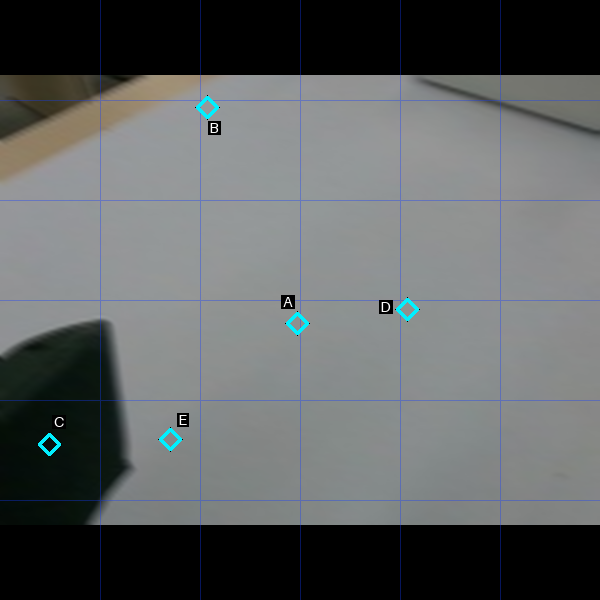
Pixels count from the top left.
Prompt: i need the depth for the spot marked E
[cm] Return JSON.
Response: {"value_cm": 23.8}

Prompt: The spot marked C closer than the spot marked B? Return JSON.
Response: {"value": true}

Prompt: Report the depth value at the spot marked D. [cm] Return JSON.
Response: {"value_cm": 27.3}

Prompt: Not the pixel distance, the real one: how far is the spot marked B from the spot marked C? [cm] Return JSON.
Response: {"value_cm": 39.9}

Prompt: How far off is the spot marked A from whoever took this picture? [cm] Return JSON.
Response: {"value_cm": 27.4}

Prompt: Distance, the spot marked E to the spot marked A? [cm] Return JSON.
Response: {"value_cm": 7.3}

